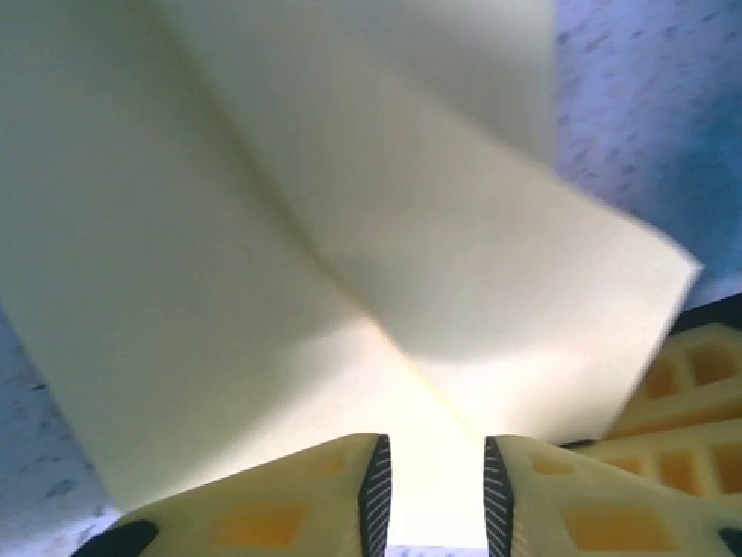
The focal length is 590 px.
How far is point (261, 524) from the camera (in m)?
0.070
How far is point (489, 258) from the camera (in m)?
0.115
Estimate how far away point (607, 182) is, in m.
0.137
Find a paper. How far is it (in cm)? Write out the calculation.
Location: (205, 343)
Endpoints: (82, 442), (358, 29)
Apparent size = √((358 - 82)² + (442 - 29)²) = 497 px
Real size ≈ 7.1 cm
Distance = focal length × real size / apparent size = 590 × 7.1 / 497 = 8.4 cm
